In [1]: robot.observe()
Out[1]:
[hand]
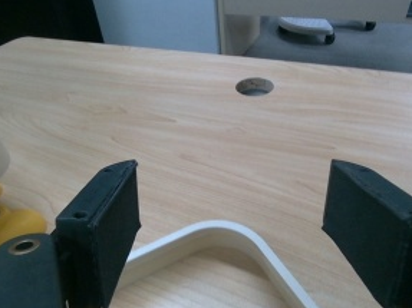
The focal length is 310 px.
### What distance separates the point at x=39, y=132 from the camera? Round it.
15 inches.

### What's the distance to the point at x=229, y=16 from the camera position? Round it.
62 inches.

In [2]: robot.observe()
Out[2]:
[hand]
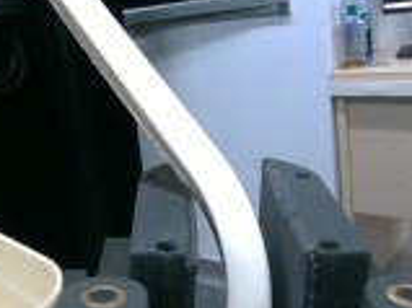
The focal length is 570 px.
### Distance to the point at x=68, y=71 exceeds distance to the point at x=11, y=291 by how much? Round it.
55 inches.

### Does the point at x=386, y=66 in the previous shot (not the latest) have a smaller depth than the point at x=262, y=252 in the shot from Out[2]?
Nope.

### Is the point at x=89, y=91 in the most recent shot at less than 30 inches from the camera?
Nope.

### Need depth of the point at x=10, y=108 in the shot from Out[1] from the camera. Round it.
17 inches.

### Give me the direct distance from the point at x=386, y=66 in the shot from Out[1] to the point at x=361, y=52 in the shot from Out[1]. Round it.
8 inches.

